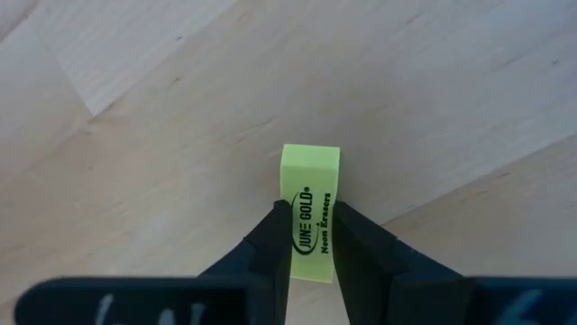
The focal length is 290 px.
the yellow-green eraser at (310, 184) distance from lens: 10 centimetres
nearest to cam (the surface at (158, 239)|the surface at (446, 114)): the surface at (446, 114)
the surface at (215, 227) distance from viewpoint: 12 centimetres
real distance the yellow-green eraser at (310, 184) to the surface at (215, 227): 5 centimetres
